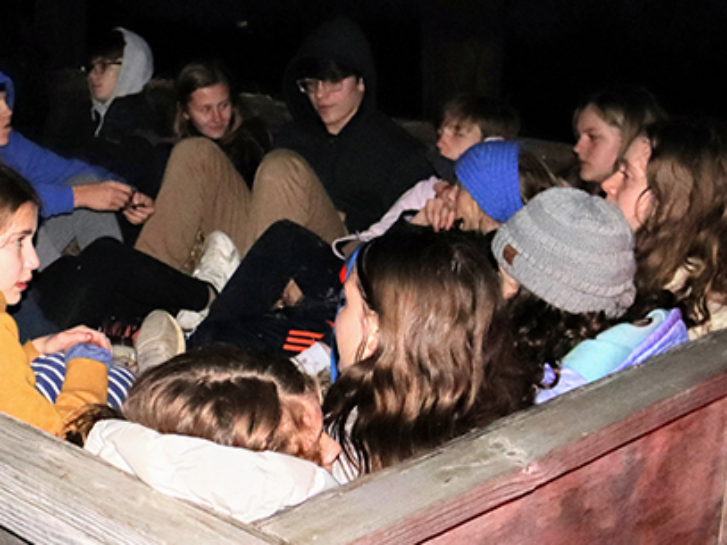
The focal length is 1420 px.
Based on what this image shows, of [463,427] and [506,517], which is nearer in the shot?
[506,517]

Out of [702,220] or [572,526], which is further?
[702,220]

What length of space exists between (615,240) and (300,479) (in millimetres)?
1164

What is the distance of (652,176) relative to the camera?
3.57m

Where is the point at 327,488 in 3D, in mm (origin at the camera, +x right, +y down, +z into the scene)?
(-56, 338, 2204)

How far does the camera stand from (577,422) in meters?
2.34

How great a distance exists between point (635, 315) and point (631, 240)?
0.74 ft

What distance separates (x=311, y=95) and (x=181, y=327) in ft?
5.22

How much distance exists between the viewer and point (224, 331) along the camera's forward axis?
4.29 m

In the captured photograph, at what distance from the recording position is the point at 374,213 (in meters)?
5.62

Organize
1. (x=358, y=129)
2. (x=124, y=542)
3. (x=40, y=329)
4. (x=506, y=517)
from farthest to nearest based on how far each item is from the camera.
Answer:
(x=358, y=129) → (x=40, y=329) → (x=506, y=517) → (x=124, y=542)

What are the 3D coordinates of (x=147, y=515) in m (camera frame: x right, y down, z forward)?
(-0.28, 0.32, 1.84)

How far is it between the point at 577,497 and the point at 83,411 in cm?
99

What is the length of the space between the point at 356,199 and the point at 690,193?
2.29 m

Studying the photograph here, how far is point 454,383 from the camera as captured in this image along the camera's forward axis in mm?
2626

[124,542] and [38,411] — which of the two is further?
[38,411]

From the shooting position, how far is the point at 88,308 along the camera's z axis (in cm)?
442

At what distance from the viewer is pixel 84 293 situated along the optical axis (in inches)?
174

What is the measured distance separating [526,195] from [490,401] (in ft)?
4.75

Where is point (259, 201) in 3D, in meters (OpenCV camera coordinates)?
(-0.37, -0.25, 5.02)

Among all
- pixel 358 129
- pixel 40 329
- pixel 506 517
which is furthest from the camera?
pixel 358 129

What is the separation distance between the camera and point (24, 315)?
13.8 ft

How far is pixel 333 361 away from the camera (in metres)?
3.56
